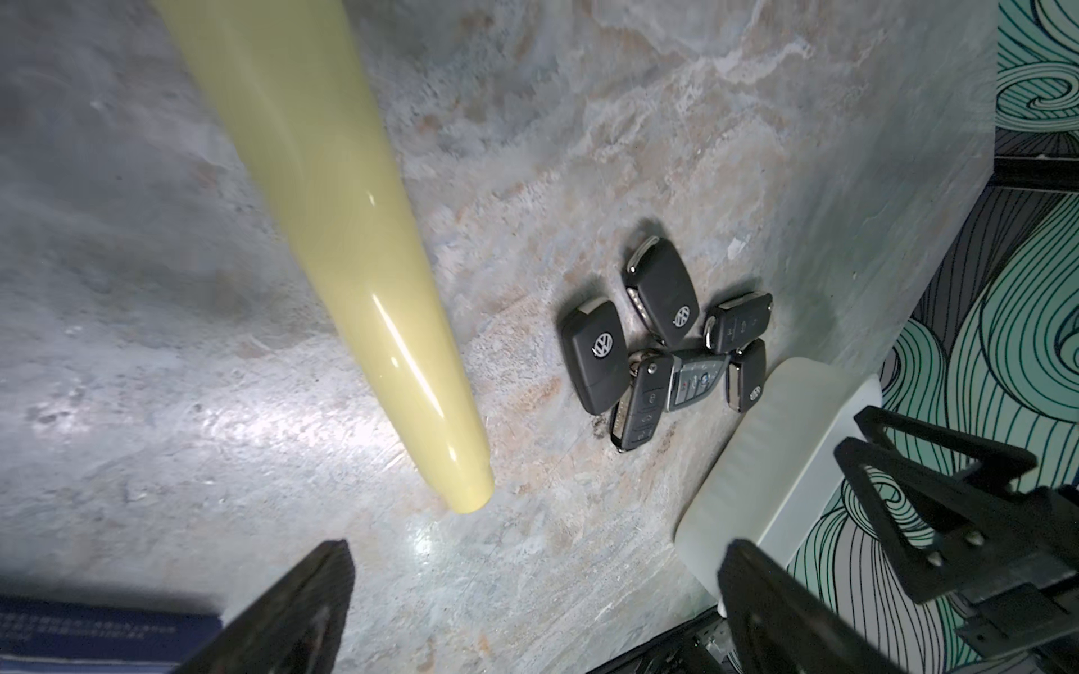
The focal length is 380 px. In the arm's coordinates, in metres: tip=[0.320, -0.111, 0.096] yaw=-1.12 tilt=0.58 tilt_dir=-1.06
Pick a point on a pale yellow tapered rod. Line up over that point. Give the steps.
Pale yellow tapered rod: at (271, 57)
Going straight down, the gripper lands at: (446, 429)
Gap right in the image ~ -0.029 m
Gap up in the image ~ 0.103 m
Image right, in the arm's axes = (cos(yaw), sin(yaw)) = (cos(-1.12), sin(-1.12)) = (0.436, -0.900)
Image up, in the arm's axes = (-sin(yaw), cos(yaw)) = (0.900, 0.436)
Move = gap right * image right + gap up * image up = -0.029 * (0.436, -0.900) + 0.103 * (0.900, 0.436) = (0.080, 0.071) m
New position = tip + move = (0.320, -0.111) + (0.080, 0.071) = (0.400, -0.040) m
Distance to move = sqrt(0.080**2 + 0.071**2) = 0.107 m
Lined up already (within 0.02 m)? 0.107 >= 0.02, so no
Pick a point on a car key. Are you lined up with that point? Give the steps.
Car key: at (638, 410)
Going straight down, the gripper lands at: (446, 429)
Gap right in the image ~ 0.125 m
Gap up in the image ~ -0.048 m, ignoring height (the point only appears above the landing spot because of the viewpoint)
Image right, in the arm's axes = (cos(yaw), sin(yaw)) = (cos(-1.12), sin(-1.12)) = (0.436, -0.900)
Image up, in the arm's axes = (-sin(yaw), cos(yaw)) = (0.900, 0.436)
Move = gap right * image right + gap up * image up = 0.125 * (0.436, -0.900) + (-0.048) * (0.900, 0.436) = (0.011, -0.133) m
New position = tip + move = (0.320, -0.111) + (0.011, -0.133) = (0.331, -0.244) m
Distance to move = sqrt(0.011**2 + (-0.133)**2) = 0.133 m
Lined up (within 0.02 m)? 0.133 >= 0.02, so no
